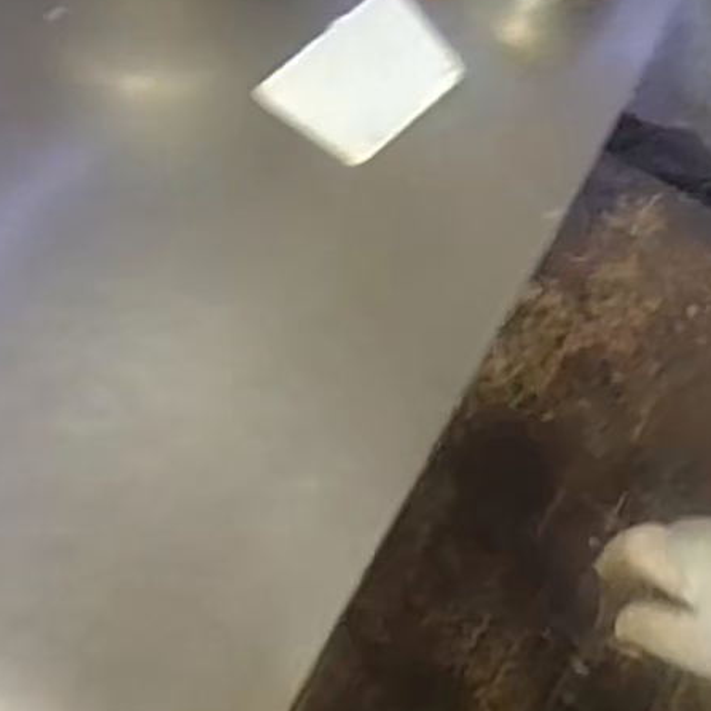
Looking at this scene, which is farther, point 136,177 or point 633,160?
point 633,160

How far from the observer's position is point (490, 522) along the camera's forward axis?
4.598 ft

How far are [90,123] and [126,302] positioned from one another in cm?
13.7

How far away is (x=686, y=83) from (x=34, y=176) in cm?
113.1

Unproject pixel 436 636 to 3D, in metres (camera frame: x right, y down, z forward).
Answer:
(0.101, 0.351, 1.360)

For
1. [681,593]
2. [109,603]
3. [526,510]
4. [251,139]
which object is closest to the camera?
[681,593]

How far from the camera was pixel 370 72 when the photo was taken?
29.17 inches

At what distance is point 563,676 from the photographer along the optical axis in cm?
138.3

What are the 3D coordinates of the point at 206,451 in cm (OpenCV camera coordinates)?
(-9.8, 6.3, 70.2)

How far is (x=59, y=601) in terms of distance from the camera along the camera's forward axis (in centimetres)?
67.2

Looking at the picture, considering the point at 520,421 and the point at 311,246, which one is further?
the point at 520,421

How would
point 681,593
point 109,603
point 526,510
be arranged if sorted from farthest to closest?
point 526,510, point 109,603, point 681,593

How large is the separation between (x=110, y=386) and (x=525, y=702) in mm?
865

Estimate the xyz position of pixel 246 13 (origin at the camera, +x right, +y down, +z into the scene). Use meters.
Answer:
(-0.080, -0.252, 0.763)

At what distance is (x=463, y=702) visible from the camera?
1.353 m

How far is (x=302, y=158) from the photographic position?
2.431 ft

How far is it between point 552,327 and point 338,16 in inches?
30.75

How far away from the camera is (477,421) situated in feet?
4.632

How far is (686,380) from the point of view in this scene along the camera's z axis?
146.5 cm

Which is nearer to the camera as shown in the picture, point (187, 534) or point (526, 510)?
point (187, 534)

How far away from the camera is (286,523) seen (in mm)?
692

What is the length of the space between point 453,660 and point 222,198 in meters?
0.817

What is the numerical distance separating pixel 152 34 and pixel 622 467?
92.1cm
